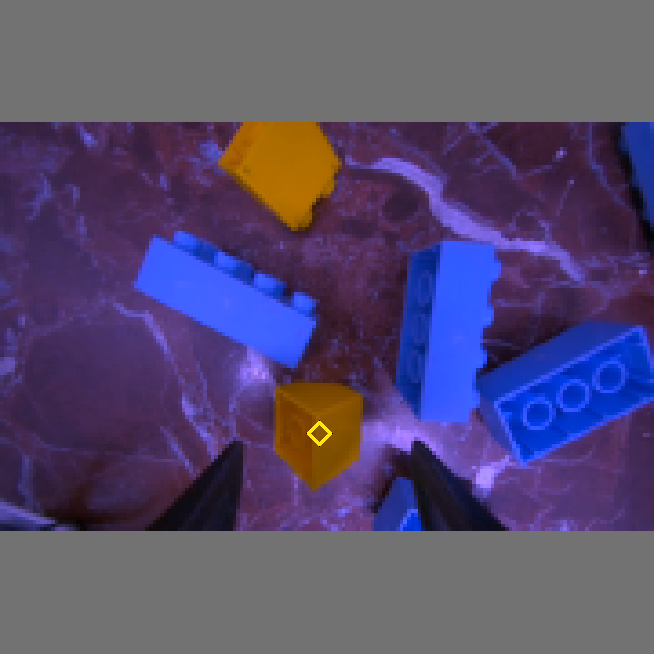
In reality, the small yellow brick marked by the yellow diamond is 4.1 centimeters wide.
